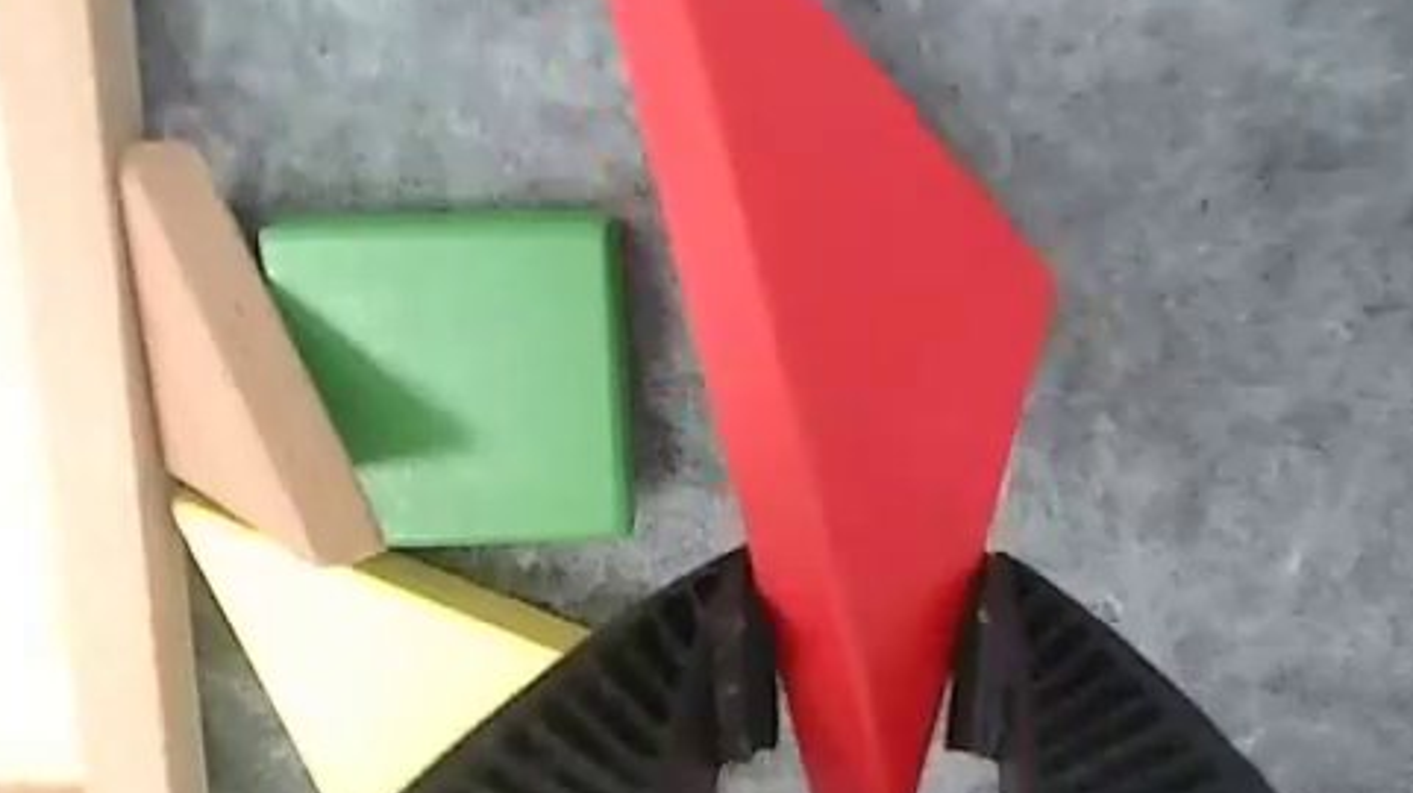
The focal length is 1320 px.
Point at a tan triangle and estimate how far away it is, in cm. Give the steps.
Pixel: (227, 359)
Edge pixels: (123, 165), (300, 556)
Apparent size = √((300 − 123)² + (556 − 165)²) = 429 px
True size ≈ 4.4 cm
Depth = focal length × true size / apparent size = 1320 × 4.4 / 429 = 13.5 cm
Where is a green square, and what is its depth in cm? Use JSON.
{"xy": [462, 374], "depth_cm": 14.2}
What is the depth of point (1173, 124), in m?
0.148
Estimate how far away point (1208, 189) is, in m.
0.150
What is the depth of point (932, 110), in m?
0.146
